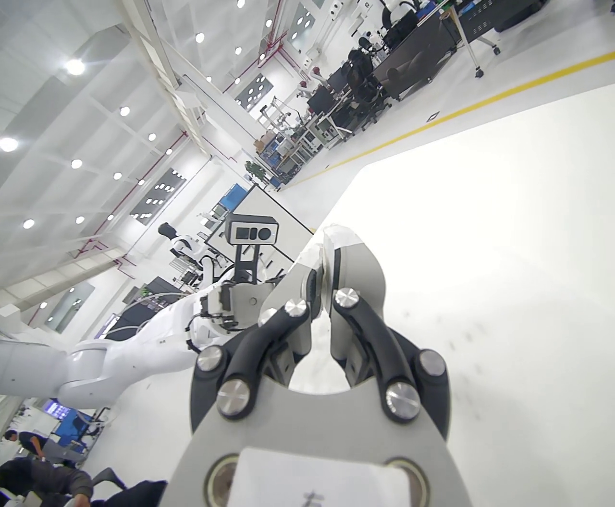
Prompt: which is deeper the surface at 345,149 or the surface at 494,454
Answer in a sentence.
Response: The surface at 345,149 is the farther one.

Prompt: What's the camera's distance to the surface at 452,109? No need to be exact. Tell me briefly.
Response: About 2.2 metres.

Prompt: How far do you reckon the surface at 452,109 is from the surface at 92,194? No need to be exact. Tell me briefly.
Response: Looks like 6.1 metres.

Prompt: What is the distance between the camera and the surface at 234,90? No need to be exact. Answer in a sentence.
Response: It's about 5.8 metres away.

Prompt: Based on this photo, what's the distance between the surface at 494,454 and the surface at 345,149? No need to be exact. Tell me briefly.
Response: roughly 5.0 metres

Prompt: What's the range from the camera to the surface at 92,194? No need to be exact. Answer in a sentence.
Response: It's 4.3 metres away.

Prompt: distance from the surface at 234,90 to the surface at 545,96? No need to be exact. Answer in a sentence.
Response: I'd say 6.4 metres.

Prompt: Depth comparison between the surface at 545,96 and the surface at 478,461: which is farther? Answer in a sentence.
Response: The surface at 545,96 is further.

